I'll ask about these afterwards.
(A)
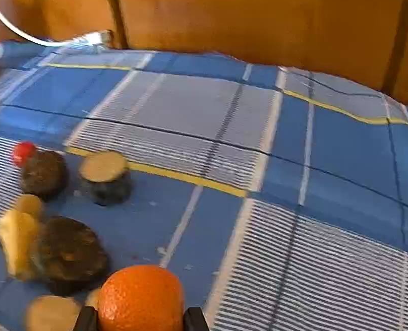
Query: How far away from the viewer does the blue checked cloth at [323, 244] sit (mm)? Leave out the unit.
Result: 199
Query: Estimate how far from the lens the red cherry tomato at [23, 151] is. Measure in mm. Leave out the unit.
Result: 237
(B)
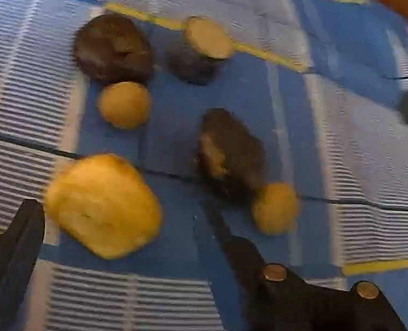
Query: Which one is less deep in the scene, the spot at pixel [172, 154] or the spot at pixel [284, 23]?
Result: spot at pixel [172, 154]
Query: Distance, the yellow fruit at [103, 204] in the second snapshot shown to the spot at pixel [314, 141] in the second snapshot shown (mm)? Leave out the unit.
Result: 162
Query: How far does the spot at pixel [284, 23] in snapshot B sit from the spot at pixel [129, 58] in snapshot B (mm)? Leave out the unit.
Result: 175
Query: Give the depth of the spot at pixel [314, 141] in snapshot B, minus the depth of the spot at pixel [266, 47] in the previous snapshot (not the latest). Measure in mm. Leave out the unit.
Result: -161
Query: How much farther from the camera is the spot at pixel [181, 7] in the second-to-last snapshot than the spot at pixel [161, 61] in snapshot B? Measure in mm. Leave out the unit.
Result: 192
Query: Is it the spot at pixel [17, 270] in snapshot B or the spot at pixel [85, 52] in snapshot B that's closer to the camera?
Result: spot at pixel [17, 270] in snapshot B
